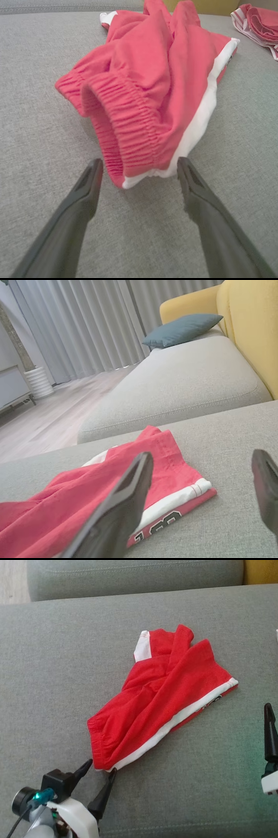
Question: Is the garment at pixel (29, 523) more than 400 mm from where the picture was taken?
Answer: No

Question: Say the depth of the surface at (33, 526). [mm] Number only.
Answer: 236

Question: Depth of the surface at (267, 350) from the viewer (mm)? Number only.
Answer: 586

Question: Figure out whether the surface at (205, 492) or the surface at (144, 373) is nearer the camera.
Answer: surface at (205, 492)

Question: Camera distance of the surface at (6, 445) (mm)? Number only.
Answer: 2117

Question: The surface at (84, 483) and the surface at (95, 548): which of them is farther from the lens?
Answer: surface at (84, 483)

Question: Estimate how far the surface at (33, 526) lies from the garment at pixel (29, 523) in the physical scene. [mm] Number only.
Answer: 4

